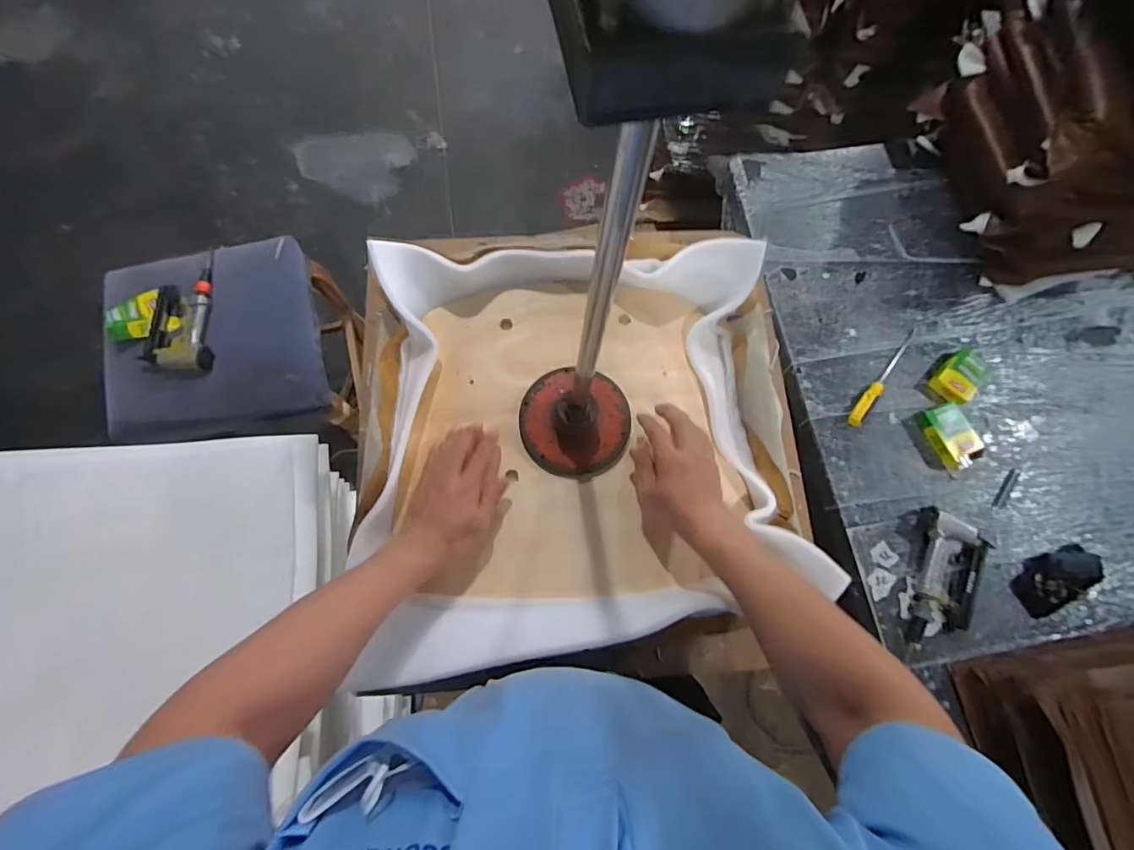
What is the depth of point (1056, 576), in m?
0.948
